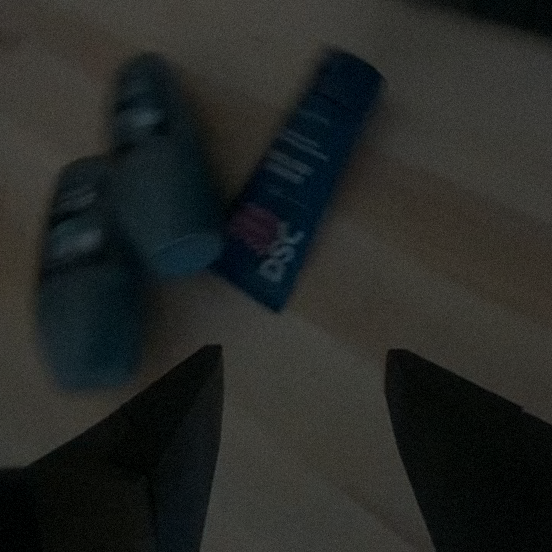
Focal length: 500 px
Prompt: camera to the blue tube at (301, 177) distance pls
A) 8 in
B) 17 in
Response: A

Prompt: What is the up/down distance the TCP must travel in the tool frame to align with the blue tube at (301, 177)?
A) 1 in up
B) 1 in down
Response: A

